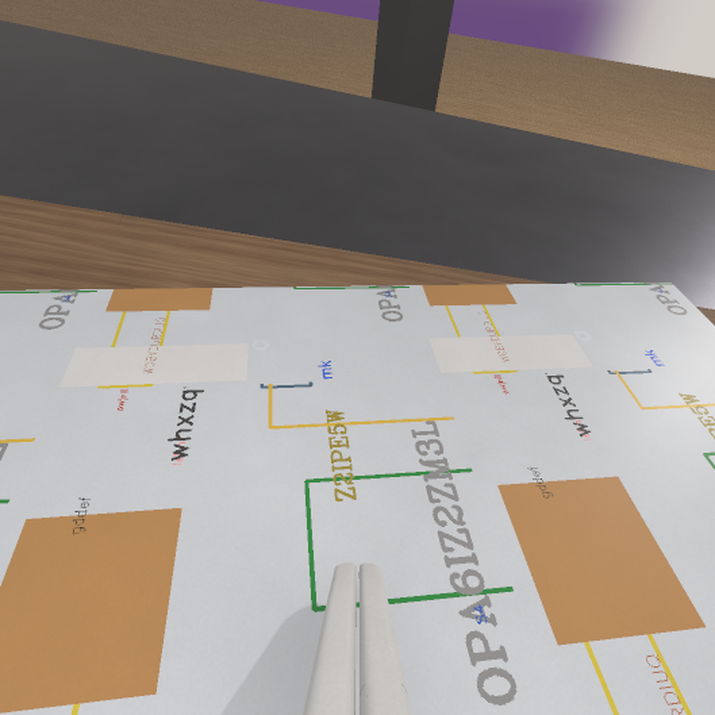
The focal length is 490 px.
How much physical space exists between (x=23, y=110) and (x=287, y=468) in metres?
0.341

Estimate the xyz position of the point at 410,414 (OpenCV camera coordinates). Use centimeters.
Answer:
(1.7, 1.9, 16.2)

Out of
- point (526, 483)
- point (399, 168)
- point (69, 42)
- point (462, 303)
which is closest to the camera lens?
point (526, 483)

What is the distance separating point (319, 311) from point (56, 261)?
0.115 meters

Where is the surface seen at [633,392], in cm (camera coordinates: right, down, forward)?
(9.9, 1.3, 17.7)

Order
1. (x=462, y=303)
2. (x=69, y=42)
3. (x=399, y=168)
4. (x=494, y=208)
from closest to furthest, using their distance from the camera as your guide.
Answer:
(x=462, y=303) → (x=494, y=208) → (x=399, y=168) → (x=69, y=42)

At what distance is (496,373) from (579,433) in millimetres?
34

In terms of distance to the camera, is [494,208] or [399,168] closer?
[494,208]

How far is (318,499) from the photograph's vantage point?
137mm

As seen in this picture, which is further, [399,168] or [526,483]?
[399,168]

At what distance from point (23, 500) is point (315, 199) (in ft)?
0.647

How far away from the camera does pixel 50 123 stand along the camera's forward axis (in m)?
0.317

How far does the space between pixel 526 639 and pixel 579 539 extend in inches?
1.28

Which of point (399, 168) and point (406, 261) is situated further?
point (399, 168)

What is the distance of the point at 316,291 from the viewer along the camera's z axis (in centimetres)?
20.6

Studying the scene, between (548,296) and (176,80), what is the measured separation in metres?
0.358

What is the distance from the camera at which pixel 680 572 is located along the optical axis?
13.0 centimetres

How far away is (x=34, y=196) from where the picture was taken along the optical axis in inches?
9.73

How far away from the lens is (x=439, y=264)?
231 millimetres

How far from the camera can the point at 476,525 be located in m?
0.135

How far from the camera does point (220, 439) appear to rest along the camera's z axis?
0.148 metres

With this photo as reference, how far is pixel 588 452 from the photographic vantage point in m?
0.156

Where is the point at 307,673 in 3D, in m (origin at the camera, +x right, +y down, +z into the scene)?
(-0.011, 0.068, 0.106)
